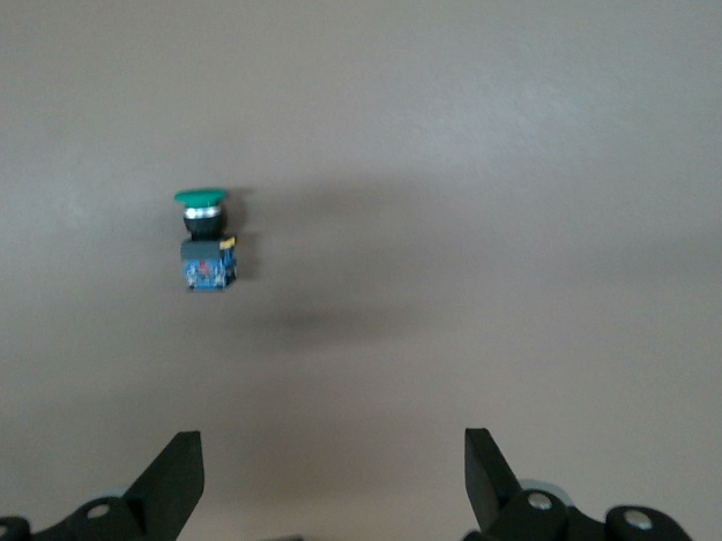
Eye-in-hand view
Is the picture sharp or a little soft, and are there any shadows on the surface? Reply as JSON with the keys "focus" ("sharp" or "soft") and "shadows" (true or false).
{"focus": "soft", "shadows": true}
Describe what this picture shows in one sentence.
A green-topped push button with a black and blue body lies on a plain greyish surface, with the two black fingers of a gripper reaching in from the bottom edge.
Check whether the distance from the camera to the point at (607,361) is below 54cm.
Yes
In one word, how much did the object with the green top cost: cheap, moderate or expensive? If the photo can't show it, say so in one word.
Unknown
